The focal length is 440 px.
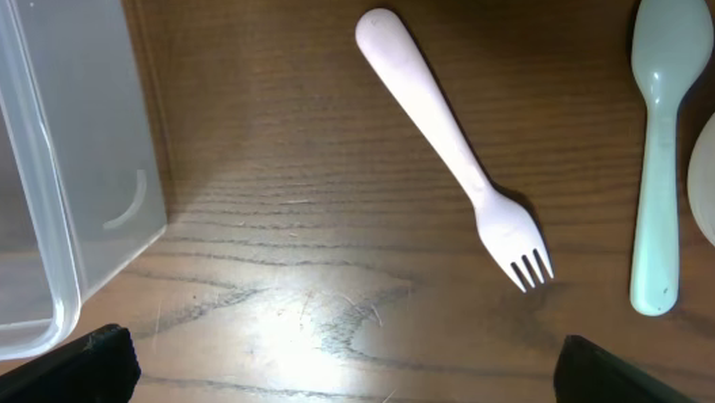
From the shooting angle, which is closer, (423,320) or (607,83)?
(607,83)

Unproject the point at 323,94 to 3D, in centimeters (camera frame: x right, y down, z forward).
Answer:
(-1.7, -5.2, 21.4)

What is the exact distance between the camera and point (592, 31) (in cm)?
20.5

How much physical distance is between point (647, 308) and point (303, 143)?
0.638 ft

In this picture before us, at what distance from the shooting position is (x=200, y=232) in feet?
0.759

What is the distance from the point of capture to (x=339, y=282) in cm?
23.6

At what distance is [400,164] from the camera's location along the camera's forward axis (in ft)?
0.725

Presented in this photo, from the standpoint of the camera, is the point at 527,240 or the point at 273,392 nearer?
the point at 527,240

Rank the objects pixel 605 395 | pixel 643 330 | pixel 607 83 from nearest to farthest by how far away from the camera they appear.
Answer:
pixel 605 395
pixel 607 83
pixel 643 330

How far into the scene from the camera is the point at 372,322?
0.241 meters

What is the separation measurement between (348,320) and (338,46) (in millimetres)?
142

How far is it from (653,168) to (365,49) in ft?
0.485

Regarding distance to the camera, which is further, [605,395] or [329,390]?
[329,390]

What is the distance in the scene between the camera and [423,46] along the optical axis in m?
0.208

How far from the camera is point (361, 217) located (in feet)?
0.746

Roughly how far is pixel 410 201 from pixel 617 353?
0.463ft

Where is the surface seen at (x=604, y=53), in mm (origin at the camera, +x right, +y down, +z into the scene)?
(114, -68, 207)

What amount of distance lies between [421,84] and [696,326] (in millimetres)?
193

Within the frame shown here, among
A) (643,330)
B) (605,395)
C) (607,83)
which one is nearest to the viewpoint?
(605,395)

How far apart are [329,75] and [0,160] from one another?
0.181 meters

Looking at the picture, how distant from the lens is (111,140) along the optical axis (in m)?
0.205

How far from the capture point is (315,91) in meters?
0.214

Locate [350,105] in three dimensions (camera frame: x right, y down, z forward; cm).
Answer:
(-0.3, -4.7, 21.5)
